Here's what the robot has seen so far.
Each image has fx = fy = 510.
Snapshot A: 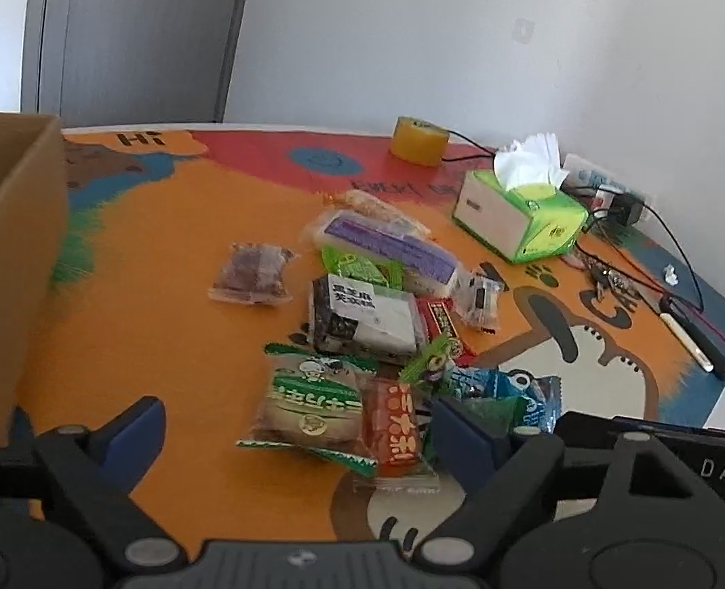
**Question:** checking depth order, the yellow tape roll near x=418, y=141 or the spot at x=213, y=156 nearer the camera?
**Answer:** spot at x=213, y=156

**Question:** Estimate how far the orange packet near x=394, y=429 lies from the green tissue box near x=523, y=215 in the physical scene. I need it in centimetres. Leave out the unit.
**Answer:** 30.5

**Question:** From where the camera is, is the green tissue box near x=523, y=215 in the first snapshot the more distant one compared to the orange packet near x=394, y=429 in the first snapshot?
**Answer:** yes

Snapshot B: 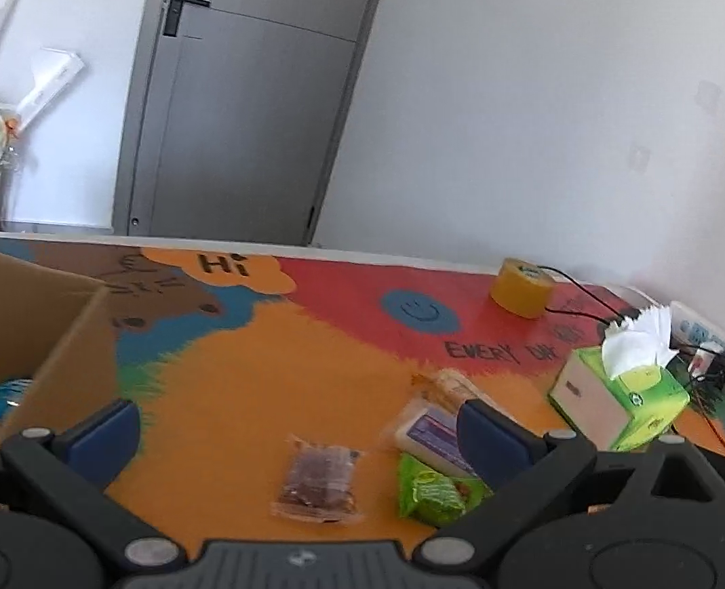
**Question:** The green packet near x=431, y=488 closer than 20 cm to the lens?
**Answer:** no

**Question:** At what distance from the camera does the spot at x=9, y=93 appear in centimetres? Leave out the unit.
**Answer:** 134.9

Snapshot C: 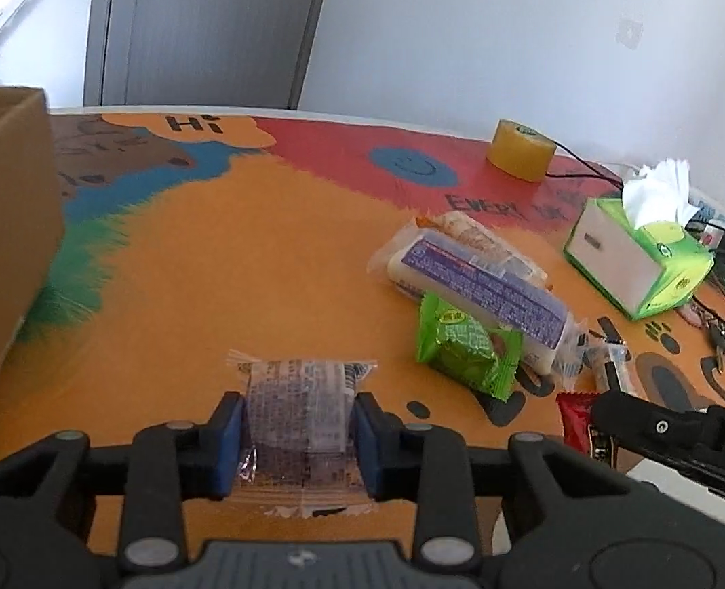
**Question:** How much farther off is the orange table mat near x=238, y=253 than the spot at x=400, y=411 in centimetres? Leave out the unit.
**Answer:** 6.2

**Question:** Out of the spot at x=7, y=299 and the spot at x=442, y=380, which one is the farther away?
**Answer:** spot at x=442, y=380

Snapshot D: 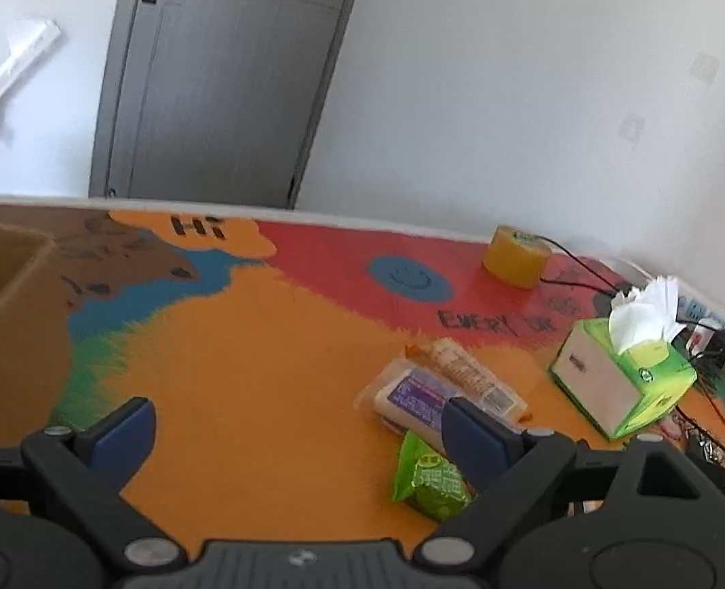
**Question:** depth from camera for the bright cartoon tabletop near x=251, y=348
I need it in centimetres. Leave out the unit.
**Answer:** 34.4

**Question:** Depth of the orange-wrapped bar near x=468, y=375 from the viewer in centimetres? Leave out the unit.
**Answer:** 35.6

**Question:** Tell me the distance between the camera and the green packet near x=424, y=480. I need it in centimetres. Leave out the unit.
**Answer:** 25.7

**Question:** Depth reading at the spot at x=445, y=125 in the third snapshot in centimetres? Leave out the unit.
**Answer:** 125.6

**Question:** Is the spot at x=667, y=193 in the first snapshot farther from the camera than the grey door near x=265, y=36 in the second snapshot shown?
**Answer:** no

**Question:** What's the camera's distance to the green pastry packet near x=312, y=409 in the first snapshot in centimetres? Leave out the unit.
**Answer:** 23.6

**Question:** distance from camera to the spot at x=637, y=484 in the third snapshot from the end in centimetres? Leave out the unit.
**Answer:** 7.7

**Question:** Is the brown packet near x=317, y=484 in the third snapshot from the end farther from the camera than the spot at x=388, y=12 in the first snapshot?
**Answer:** no

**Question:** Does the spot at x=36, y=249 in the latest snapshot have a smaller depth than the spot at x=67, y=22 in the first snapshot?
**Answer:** yes

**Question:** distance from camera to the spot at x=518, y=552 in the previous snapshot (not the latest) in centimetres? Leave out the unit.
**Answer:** 6.1

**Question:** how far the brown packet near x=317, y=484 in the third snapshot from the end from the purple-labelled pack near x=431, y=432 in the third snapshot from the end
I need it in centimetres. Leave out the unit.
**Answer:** 9.8

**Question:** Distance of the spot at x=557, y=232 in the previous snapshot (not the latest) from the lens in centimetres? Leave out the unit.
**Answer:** 47.5

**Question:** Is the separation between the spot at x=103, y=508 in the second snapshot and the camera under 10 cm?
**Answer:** yes

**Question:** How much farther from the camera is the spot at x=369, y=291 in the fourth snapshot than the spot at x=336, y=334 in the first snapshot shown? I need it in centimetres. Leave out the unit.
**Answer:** 17.6

